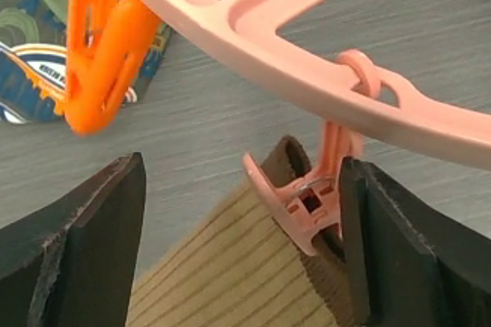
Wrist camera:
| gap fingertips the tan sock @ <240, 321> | 7.2 cm. |
